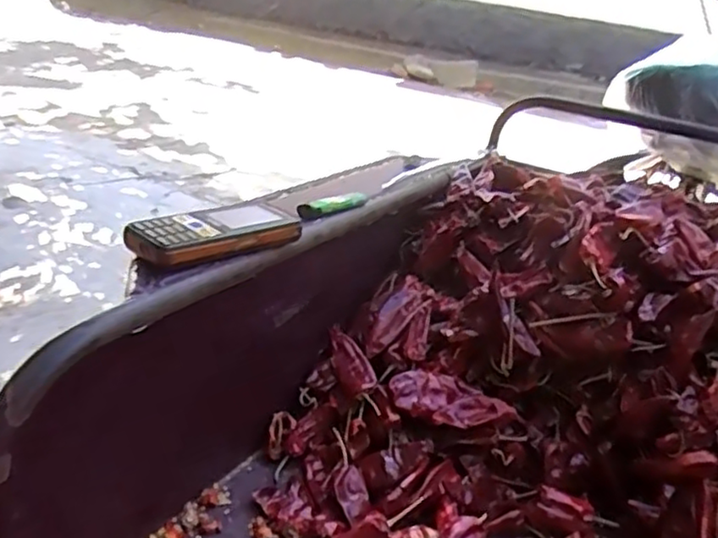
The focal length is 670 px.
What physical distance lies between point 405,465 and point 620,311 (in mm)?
246

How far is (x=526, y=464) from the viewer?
630 millimetres

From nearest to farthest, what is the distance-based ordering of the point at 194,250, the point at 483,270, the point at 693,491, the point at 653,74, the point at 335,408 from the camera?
the point at 194,250 → the point at 693,491 → the point at 335,408 → the point at 483,270 → the point at 653,74

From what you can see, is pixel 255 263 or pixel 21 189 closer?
pixel 255 263

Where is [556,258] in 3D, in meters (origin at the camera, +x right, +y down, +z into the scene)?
(0.204, -0.011, 0.689)

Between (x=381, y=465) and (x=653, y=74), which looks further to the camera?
(x=653, y=74)

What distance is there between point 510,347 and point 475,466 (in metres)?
0.12

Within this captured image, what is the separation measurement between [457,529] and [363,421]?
0.14m

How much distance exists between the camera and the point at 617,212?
26.80 inches

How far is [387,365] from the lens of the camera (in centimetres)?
68.0

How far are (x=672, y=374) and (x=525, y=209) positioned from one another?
23.2 cm

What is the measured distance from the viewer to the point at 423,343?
679 mm

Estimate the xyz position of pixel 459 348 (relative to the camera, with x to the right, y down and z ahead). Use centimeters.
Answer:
(10.1, 8.0, 67.0)

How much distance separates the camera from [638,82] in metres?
0.91

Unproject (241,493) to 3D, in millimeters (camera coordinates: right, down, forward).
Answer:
(-104, 200, 592)

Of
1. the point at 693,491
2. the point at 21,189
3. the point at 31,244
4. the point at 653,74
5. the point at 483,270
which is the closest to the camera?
the point at 693,491

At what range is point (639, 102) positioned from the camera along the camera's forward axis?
0.91 metres

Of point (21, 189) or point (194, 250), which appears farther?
point (21, 189)

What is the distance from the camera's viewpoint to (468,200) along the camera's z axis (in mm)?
772

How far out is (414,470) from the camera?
23.33 inches

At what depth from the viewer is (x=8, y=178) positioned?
234.5 cm

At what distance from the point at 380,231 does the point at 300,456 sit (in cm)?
24.0

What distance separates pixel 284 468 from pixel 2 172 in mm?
2228
